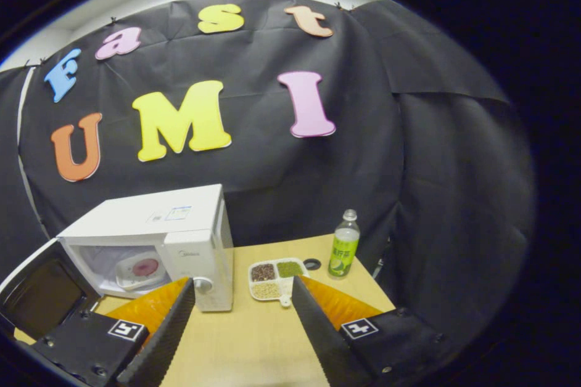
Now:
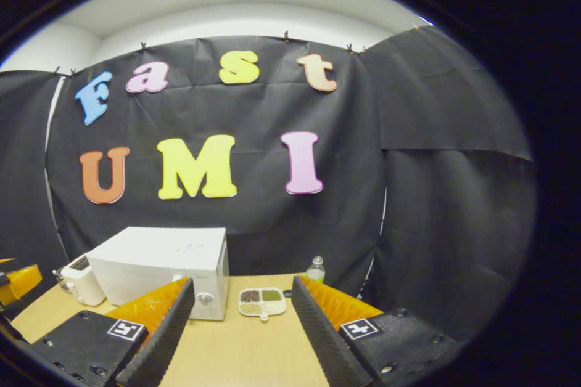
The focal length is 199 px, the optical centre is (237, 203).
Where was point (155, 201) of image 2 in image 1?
[136, 166]
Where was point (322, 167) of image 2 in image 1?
[331, 109]
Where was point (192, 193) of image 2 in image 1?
[177, 149]
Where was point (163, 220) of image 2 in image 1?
[146, 187]
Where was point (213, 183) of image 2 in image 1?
[202, 134]
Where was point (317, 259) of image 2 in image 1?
[349, 213]
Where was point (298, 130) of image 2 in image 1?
[297, 71]
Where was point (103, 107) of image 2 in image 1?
[72, 81]
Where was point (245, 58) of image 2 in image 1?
[227, 10]
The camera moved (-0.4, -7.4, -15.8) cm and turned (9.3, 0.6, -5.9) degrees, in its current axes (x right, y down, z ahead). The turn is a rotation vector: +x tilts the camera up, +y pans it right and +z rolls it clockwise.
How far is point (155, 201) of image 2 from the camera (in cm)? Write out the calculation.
Same point in image 1: (136, 166)
Lens distortion: too large to triangulate
Depth ≈ 83.2 cm
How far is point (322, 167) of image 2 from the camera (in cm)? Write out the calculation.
Same point in image 1: (331, 109)
Lens distortion: too large to triangulate
Depth ≈ 84.6 cm
